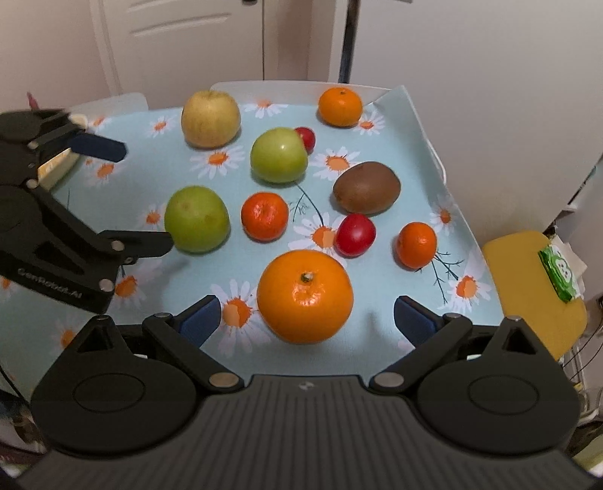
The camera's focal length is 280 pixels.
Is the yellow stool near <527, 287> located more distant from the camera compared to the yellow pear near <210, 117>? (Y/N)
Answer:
Y
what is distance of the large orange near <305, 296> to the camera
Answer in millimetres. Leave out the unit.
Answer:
158
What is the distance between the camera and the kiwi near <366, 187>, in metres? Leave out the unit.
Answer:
0.238
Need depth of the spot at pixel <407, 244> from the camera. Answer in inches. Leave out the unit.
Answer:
8.4
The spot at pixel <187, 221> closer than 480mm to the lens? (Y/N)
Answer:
Y
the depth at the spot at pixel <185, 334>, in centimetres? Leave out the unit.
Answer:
9.6
